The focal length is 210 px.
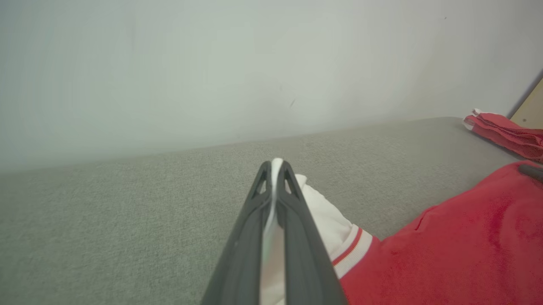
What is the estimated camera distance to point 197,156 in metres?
0.280

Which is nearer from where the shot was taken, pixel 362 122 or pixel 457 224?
pixel 457 224

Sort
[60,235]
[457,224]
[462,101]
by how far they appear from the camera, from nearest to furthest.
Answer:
[60,235] < [457,224] < [462,101]

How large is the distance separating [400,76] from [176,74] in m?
0.533

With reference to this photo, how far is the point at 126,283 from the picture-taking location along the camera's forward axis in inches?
5.69

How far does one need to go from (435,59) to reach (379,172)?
1.600 ft

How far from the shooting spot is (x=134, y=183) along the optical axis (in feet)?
0.745

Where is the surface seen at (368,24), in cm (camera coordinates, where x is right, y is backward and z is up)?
(19.8, -41.3, 28.5)

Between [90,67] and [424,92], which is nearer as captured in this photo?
[90,67]

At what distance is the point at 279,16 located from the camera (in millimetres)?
344

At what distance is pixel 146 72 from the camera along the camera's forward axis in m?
0.319

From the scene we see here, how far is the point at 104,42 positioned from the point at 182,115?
0.149 metres

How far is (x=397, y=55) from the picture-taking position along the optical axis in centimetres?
48.7

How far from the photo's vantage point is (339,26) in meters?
0.393

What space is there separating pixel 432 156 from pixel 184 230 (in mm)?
394

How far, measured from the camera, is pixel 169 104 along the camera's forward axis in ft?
1.178

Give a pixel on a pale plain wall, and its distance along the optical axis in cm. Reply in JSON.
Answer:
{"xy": [212, 63], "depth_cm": 34.9}

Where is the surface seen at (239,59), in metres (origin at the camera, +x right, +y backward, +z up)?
(-0.058, -0.361, 0.183)
